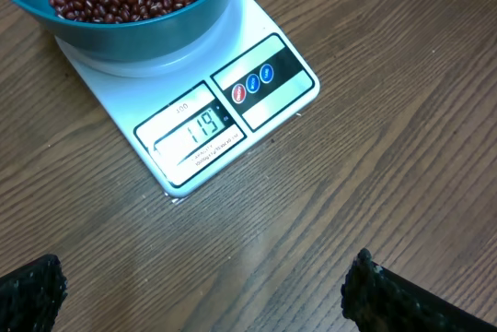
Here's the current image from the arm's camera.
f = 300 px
Distance from the jaw tips to the scale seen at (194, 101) along the approach axis? Along the tool axis, the scale sits beyond the tool tip by 6.2 inches.
In camera terms, does the TCP go up or down to point at the scale? From the wrist cam's viewpoint, getting the tool on the scale means going up.
Which side of the fingers is the scale on, and how far over? The TCP must translate sideways to align with the scale, by 0.5 inches left.
